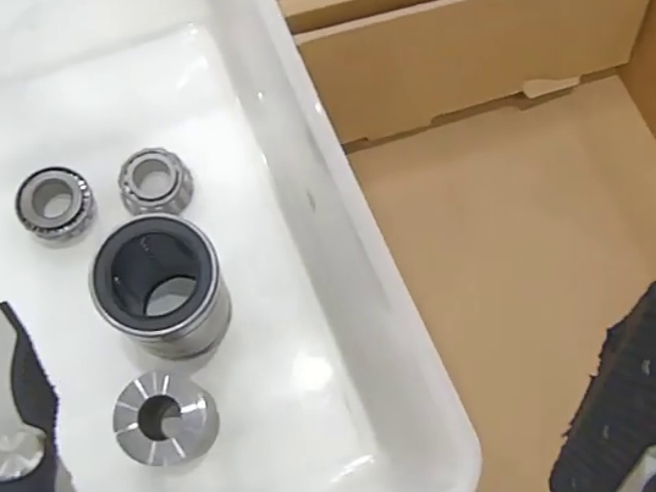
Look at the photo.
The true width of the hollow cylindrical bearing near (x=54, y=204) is 1.5in.
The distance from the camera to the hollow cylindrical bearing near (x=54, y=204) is 12.1in.
